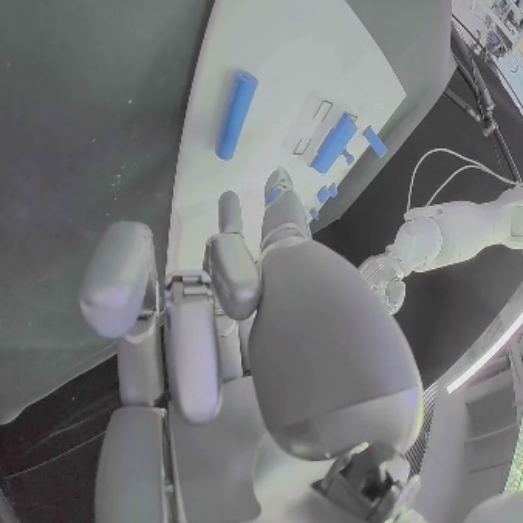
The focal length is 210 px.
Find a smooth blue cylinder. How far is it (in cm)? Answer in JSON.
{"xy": [245, 84], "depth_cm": 10.5}
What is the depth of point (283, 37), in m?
0.108
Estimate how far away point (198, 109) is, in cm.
11.3
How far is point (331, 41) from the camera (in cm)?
13.0
